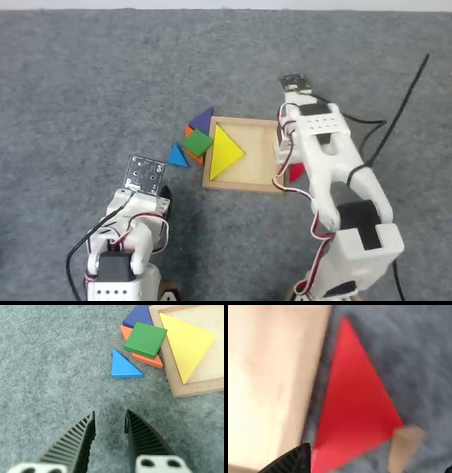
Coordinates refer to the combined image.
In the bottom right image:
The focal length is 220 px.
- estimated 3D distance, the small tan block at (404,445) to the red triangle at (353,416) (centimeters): 3.6
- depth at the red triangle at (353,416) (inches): 5.0
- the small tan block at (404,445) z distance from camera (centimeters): 13.2
